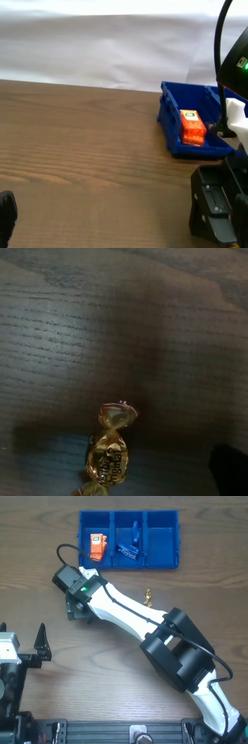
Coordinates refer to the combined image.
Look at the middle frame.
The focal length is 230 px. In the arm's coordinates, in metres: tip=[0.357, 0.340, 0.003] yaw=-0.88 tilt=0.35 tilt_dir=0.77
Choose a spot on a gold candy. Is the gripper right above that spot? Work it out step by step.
Gold candy: pixel (108, 453)
Where the gripper would land: (109, 440)
Gap right in the picture ≈ -0.001 m
Gap up in the picture ≈ -0.006 m
Picture right, in the arm's axes = (cos(yaw), sin(yaw)) = (cos(-0.88), sin(-0.88)) = (0.637, -0.771)
Picture up, in the arm's axes = (-sin(yaw), cos(yaw)) = (0.771, 0.637)
Move = gap right * picture right + gap up * picture up = -0.001 * (0.637, -0.771) + (-0.006) * (0.771, 0.637) = (-0.005, -0.003) m
New position = tip + move = (0.357, 0.340) + (-0.005, -0.003) = (0.352, 0.337) m
Distance to move = sqrt((-0.005)^2 + (-0.003)^2) = 0.006 m
Lined up (within 0.02 m)? 0.006 < 0.02, so yes
